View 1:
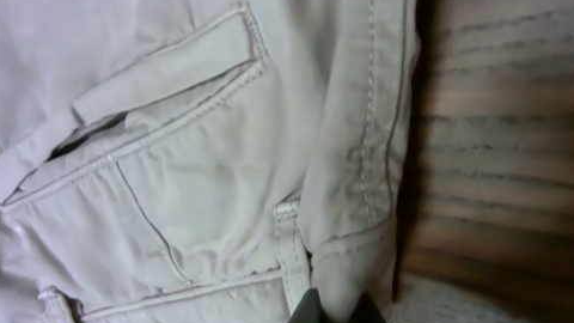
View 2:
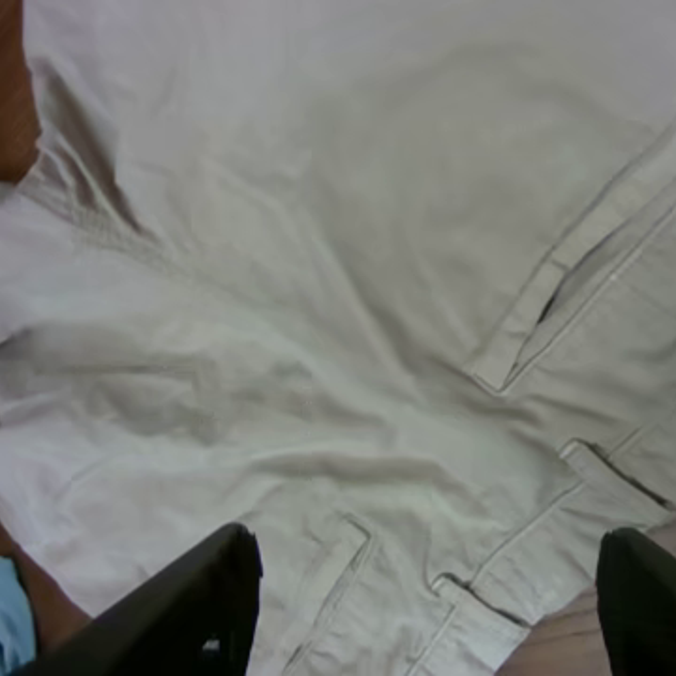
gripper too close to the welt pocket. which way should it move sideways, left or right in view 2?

Left.

